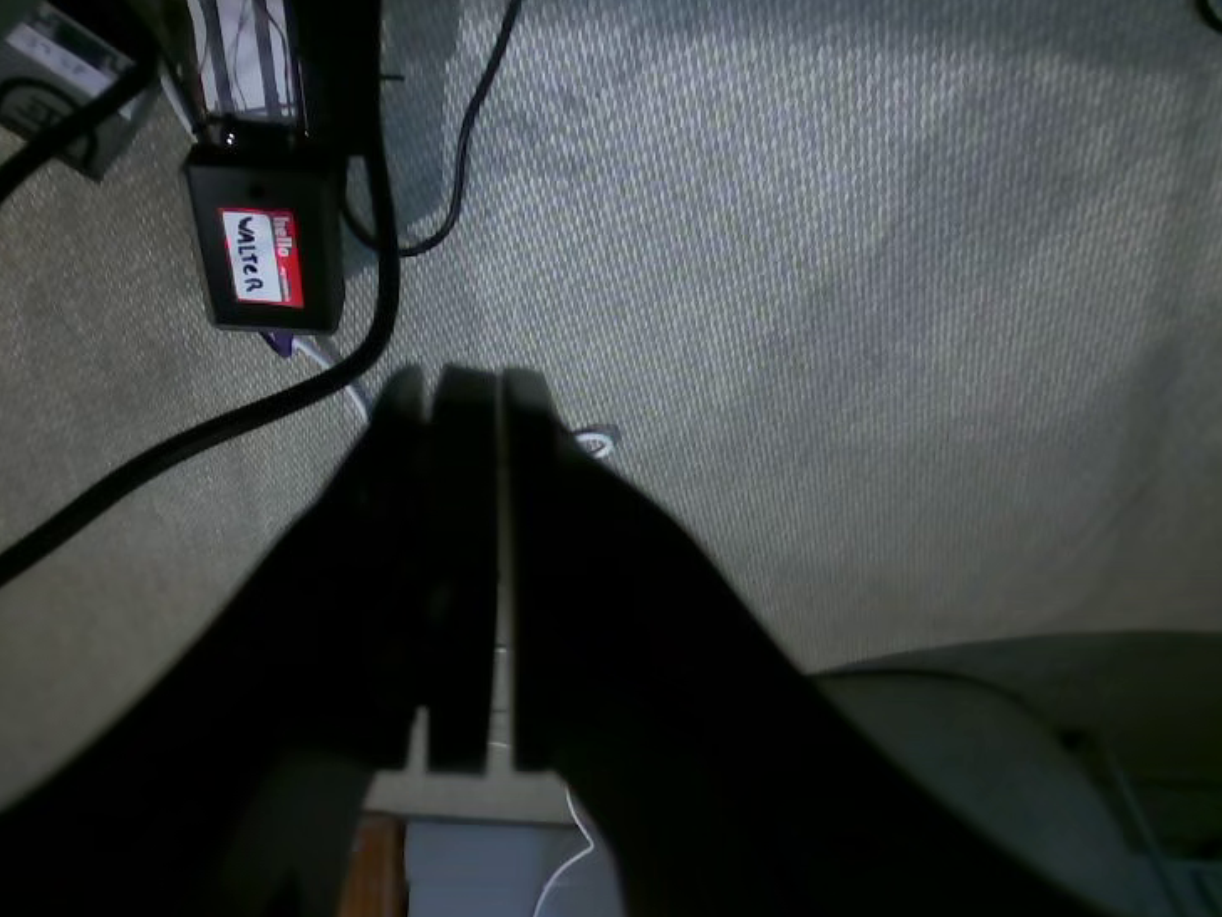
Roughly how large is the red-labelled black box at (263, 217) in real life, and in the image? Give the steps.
Physical size ≈ 12.6 cm
Endpoints: (262, 150), (265, 330)
Size in the image = √((265 − 262)² + (330 − 150)²) = 180 px
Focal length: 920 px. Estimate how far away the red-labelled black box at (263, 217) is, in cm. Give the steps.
Depth = focal length × physical size / size in the image = 920 × 12.6 / 180 = 64.4 cm
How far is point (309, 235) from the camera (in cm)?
61.4
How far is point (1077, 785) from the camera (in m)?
1.223
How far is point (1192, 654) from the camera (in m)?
1.151
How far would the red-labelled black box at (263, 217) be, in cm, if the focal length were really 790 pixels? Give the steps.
Depth = focal length × physical size / size in the image = 790 × 12.6 / 180 = 55.3 cm
